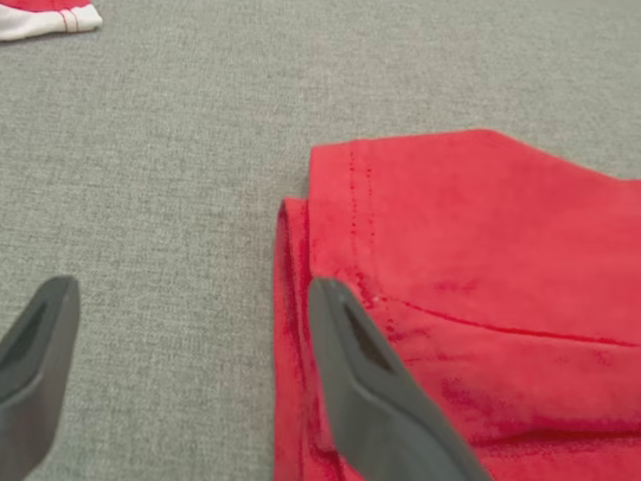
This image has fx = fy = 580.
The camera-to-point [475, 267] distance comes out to 174 millimetres.
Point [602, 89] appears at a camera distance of 266 millimetres.
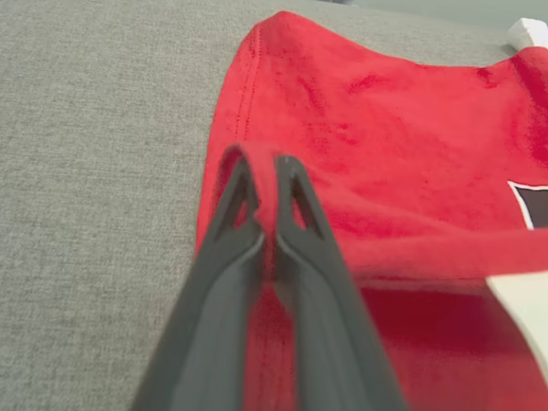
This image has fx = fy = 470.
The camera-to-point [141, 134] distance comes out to 200 millimetres.
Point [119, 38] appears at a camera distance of 248 millimetres.
